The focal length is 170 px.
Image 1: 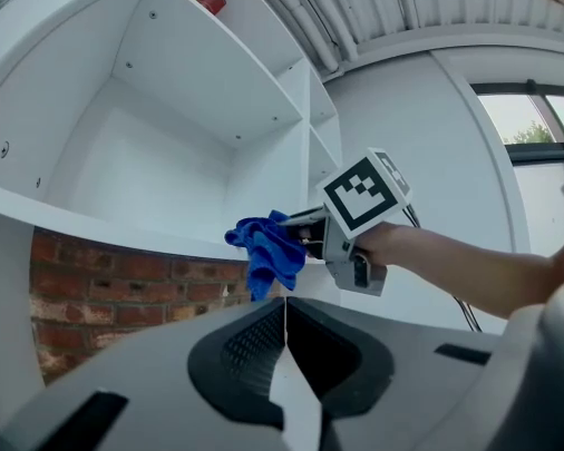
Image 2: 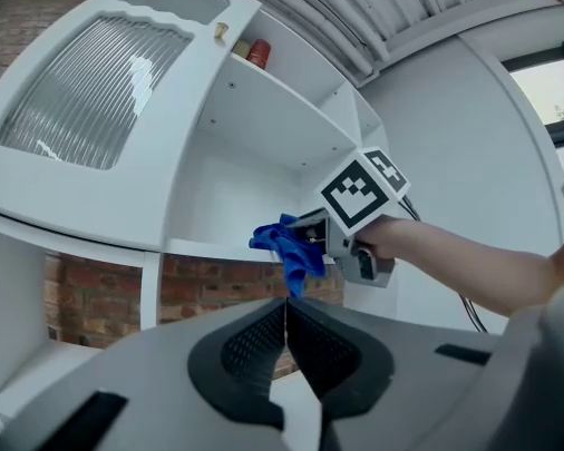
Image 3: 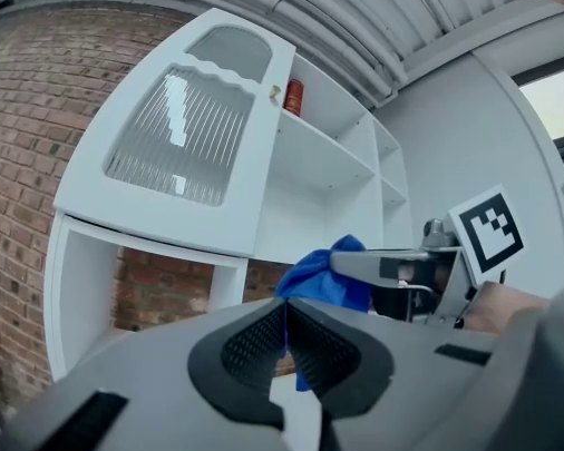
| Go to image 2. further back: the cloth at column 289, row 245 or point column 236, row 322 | The cloth at column 289, row 245. |
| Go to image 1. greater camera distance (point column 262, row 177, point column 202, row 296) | Point column 202, row 296. |
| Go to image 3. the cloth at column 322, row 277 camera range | 18.2 cm. |
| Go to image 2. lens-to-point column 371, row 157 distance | 14.9 cm. |
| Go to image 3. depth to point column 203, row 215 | 21.9 cm. |
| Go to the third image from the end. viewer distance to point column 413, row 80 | 75.0 cm. |
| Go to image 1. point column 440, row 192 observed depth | 63.8 cm. |
